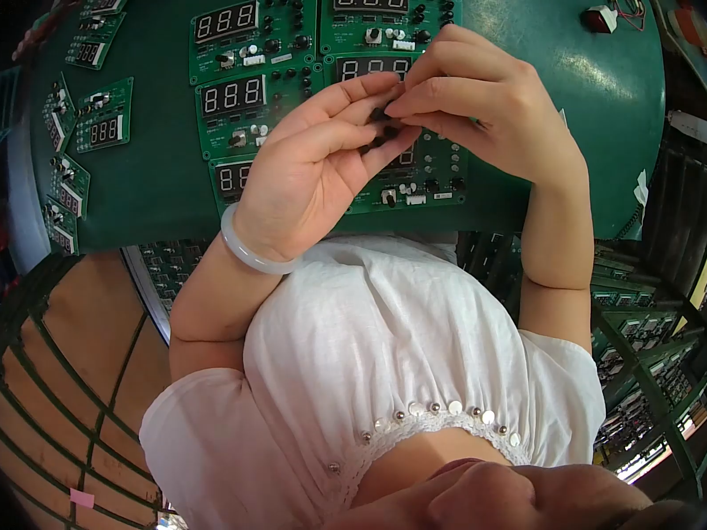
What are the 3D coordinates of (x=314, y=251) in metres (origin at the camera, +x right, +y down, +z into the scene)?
(-0.044, -0.016, 0.309)

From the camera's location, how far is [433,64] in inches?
4.54

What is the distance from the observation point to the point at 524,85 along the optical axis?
0.313 feet

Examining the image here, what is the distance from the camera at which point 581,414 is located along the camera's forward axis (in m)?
0.147

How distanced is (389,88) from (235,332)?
244mm

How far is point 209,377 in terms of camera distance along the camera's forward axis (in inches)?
6.82

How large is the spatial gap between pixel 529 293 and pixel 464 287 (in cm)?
14.2

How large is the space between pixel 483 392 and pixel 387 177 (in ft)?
0.658

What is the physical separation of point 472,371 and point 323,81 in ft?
0.856

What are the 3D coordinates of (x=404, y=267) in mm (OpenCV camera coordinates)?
(44, 2, 232)

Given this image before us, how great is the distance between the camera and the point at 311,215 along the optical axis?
172 millimetres

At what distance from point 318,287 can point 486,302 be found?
0.480 feet

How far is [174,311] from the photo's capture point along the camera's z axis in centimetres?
24.3

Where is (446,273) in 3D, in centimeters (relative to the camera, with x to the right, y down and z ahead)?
(8.1, 0.7, 23.0)

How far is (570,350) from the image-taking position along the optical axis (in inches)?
7.51

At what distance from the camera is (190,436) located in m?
0.123

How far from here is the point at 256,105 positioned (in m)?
0.190
